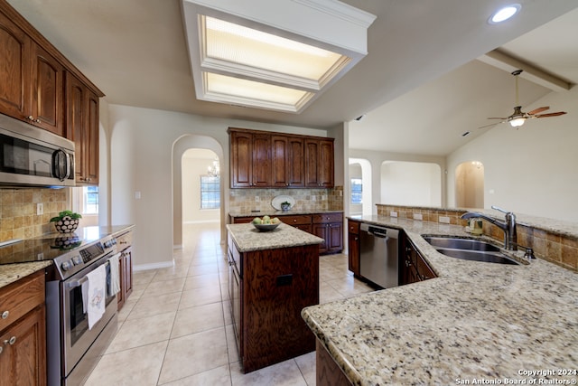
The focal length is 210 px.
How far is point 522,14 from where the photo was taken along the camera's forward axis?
169 centimetres

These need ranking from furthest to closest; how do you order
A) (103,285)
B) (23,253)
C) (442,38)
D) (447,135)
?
(447,135) → (442,38) → (103,285) → (23,253)

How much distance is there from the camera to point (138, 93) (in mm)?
2914

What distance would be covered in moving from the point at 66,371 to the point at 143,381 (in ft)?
1.44

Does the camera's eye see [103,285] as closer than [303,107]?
Yes

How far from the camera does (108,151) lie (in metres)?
3.21

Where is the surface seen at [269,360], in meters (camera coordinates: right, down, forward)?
(-0.14, 1.24, 1.56)

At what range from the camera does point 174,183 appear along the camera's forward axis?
482cm

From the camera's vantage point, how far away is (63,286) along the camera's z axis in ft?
4.12

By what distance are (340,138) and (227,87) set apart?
8.24 ft

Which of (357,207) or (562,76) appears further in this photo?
(357,207)

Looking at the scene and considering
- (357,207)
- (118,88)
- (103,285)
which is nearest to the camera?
(103,285)

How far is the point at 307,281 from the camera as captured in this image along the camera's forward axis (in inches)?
65.4

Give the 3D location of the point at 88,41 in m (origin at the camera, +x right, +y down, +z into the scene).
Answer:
(-1.83, -1.39, 1.93)

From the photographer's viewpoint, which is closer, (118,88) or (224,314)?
(224,314)

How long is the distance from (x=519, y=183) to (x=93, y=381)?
8.98m

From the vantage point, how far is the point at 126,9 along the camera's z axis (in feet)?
5.30

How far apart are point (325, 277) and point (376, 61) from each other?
2.81 meters

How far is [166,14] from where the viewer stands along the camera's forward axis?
166 centimetres

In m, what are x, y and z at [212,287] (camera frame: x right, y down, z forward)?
(-1.02, 1.27, 2.82)

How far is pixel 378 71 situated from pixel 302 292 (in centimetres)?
254

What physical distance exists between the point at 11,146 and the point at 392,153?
27.1 feet

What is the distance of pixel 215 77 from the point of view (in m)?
2.50
